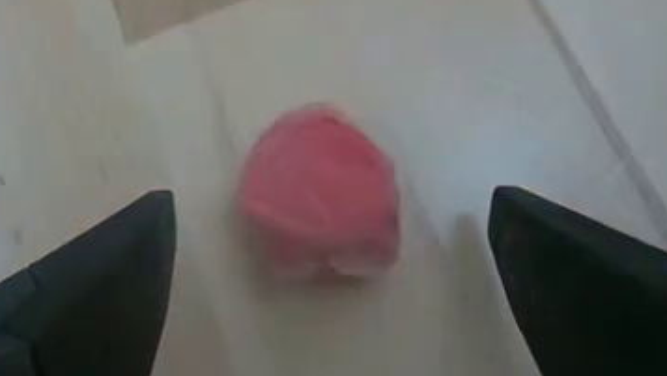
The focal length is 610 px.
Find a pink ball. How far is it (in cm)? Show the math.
Position in the image: (318, 197)
Opposite edges: (239, 194), (396, 188)
Apparent size = √((396 - 239)² + (194 - 188)²) = 157 px
Real size ≈ 2.8 cm
Depth = focal length × real size / apparent size = 610 × 2.8 / 157 = 10.9 cm
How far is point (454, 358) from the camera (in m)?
0.12
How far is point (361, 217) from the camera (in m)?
0.10
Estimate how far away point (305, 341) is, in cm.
11.8
